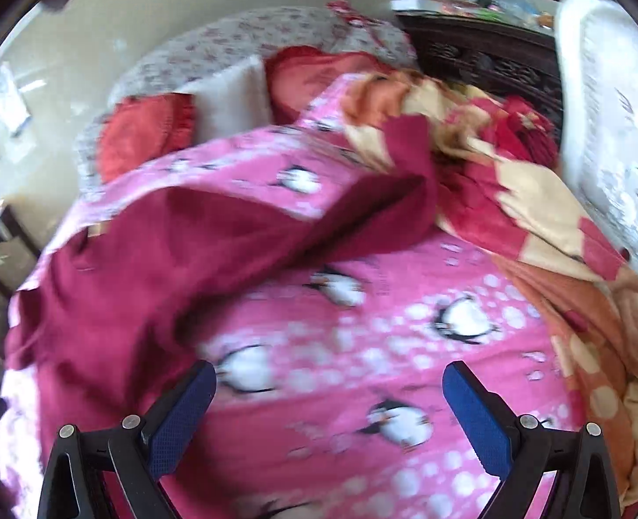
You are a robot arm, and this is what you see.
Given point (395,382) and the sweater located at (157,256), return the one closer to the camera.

point (395,382)

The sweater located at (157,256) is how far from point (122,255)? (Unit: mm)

67

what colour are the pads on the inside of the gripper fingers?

dark blue

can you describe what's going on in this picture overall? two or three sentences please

a messy bed or couch is covered with a bright printed cover, with a maroon garment or cloth sprawled across it and patterned fabrics bunched up on the right. several cushions sit along the back. two black gripper fingers with blue pads reach in from the bottom, and the image is a bit blurry.

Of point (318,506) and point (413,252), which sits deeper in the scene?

point (413,252)

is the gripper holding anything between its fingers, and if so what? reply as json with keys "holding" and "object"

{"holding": false, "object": null}

